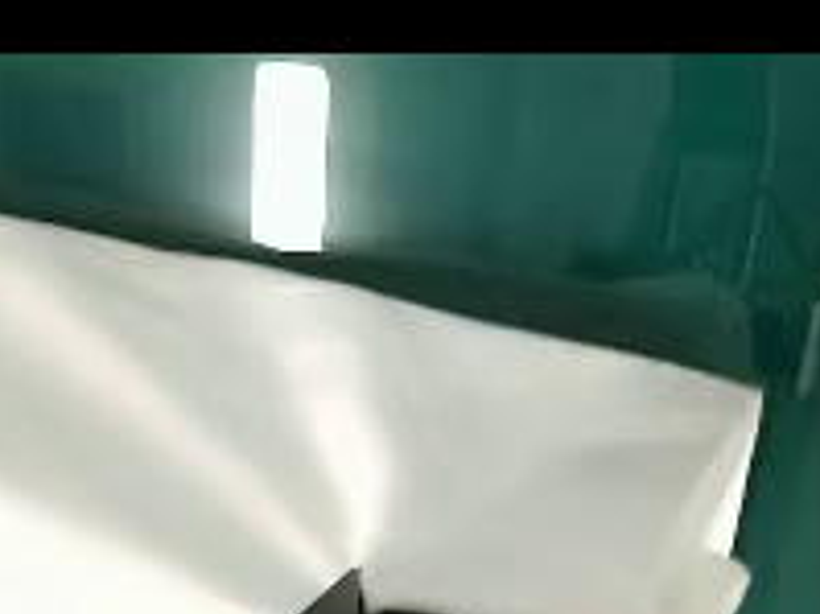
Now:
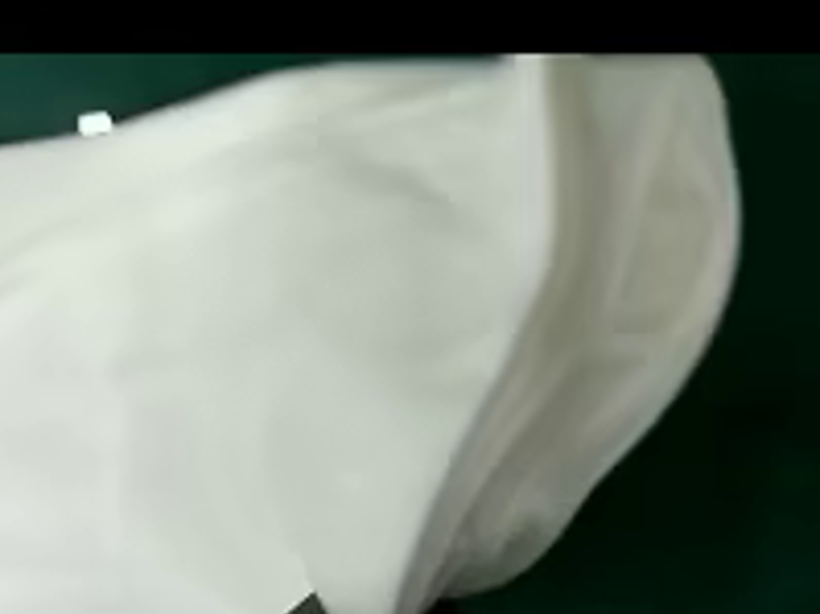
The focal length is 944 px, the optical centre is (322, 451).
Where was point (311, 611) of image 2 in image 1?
on the gripper
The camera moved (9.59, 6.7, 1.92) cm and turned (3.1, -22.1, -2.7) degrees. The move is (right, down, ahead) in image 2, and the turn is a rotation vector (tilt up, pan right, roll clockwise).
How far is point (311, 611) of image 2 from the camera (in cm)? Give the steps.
Match in image 1: it moves with the camera, so can't triangulate
Estimated depth ≈ 14.4 cm
